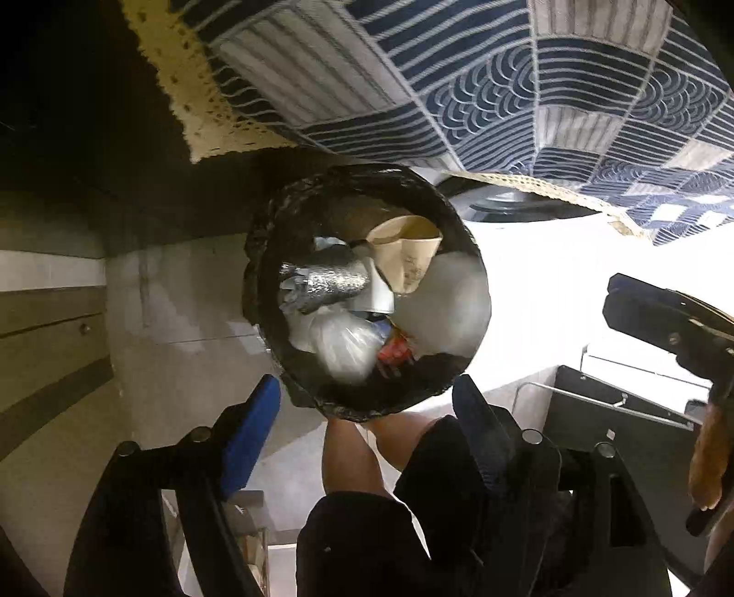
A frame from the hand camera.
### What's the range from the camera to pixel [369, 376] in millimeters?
Approx. 331mm

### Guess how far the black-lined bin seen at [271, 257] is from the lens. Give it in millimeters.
Approx. 244mm

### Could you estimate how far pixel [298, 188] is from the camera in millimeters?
Approx. 223mm

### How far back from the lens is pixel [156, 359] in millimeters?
Approx. 650mm

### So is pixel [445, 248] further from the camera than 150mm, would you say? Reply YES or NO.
YES

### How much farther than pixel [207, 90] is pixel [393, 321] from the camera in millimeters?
Approx. 239mm

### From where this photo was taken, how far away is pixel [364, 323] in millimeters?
Approx. 339mm

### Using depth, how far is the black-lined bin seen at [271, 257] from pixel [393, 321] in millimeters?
Approx. 176mm

